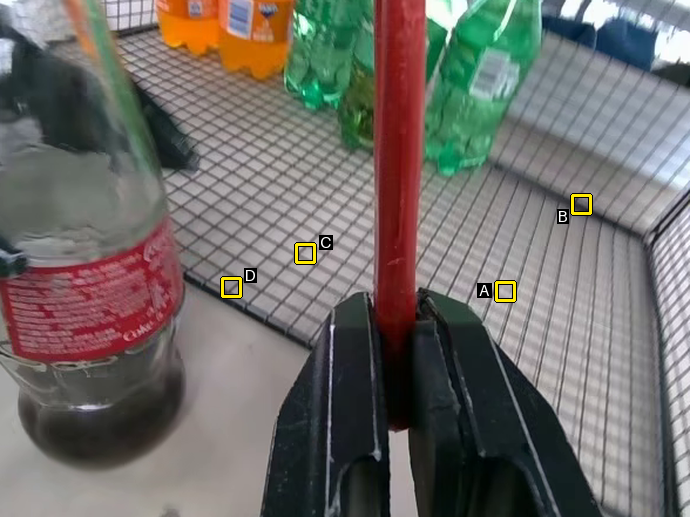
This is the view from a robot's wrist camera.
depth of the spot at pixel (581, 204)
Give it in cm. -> 40.3
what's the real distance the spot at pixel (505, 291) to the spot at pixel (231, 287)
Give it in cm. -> 17.2
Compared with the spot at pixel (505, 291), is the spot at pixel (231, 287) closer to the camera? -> yes
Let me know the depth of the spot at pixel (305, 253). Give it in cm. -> 27.6
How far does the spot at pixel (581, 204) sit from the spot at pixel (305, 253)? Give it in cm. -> 26.6
